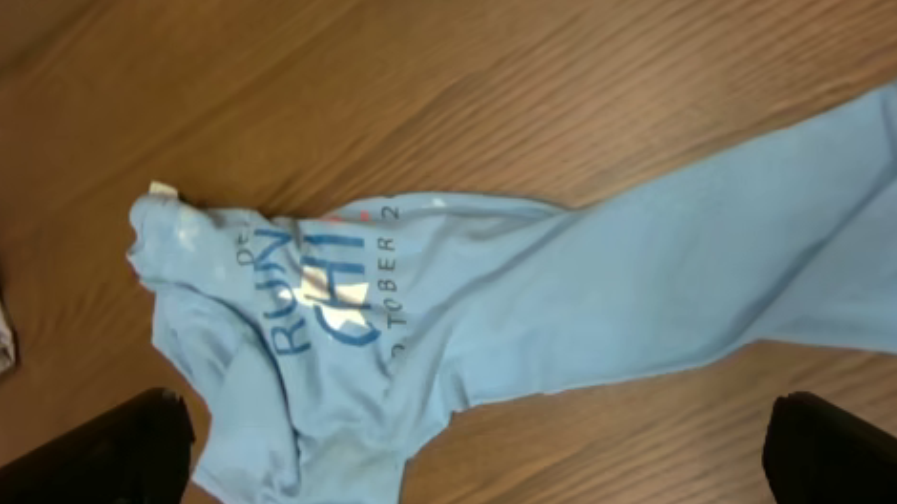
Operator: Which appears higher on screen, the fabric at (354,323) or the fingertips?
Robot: The fabric at (354,323) is higher in the picture.
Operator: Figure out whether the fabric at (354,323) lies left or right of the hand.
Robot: From what I can see, left.
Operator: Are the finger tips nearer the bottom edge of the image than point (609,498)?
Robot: No.
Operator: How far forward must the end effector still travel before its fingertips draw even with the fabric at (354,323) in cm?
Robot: 32.5 cm from the fingertips.
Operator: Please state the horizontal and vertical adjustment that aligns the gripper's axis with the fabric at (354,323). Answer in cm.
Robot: It's 9.8 cm left and 21.9 cm down in the gripper's frame.
